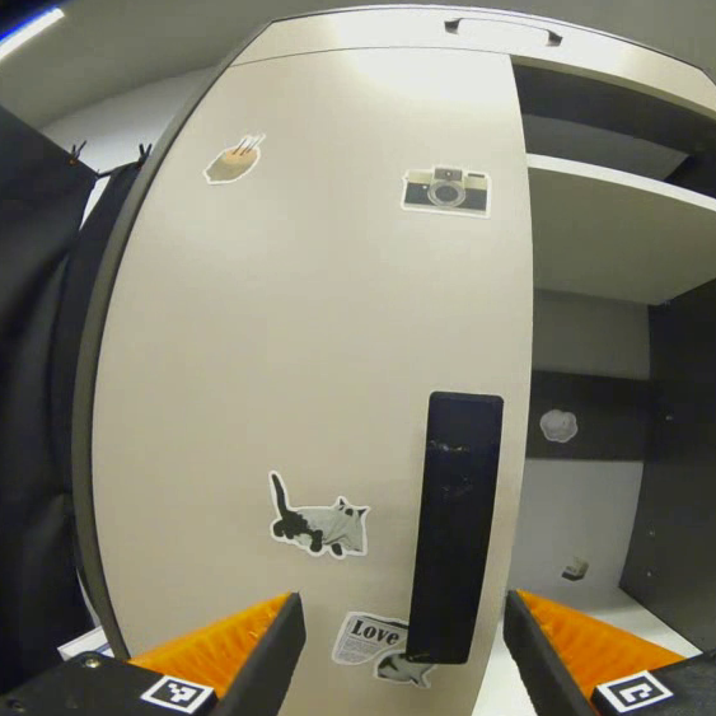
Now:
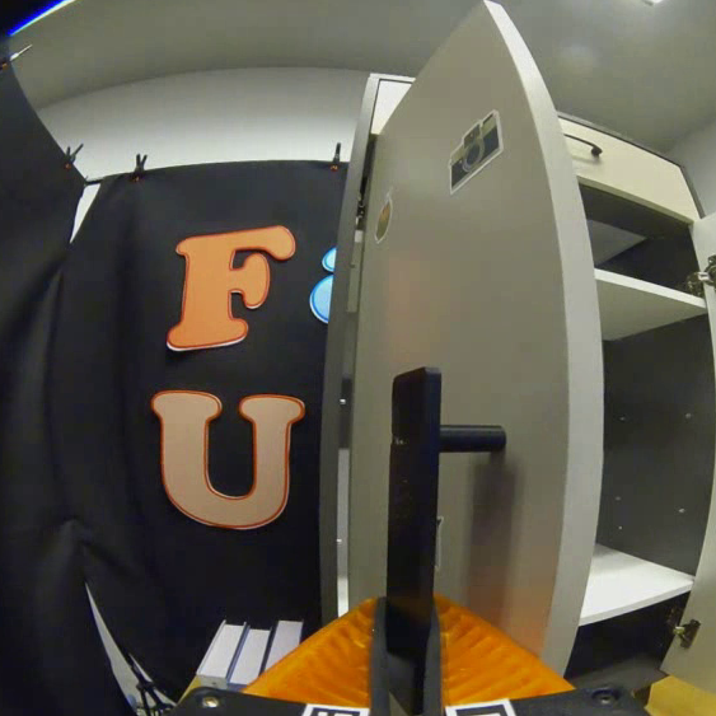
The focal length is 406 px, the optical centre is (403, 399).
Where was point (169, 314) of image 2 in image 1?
hidden
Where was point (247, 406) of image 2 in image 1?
hidden
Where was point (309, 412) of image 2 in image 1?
hidden
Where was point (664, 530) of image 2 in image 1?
[704, 592]
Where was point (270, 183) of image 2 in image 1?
hidden
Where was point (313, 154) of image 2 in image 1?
hidden
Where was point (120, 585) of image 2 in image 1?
hidden
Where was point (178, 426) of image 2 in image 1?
hidden
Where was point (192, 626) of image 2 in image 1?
hidden
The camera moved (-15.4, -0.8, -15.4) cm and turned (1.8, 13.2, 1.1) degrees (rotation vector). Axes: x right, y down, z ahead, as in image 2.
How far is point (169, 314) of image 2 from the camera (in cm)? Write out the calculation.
In image 1: hidden, so can't triangulate
Depth ~ 75.4 cm
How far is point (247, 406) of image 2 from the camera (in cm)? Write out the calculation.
In image 1: hidden, so can't triangulate
Depth ~ 76.9 cm
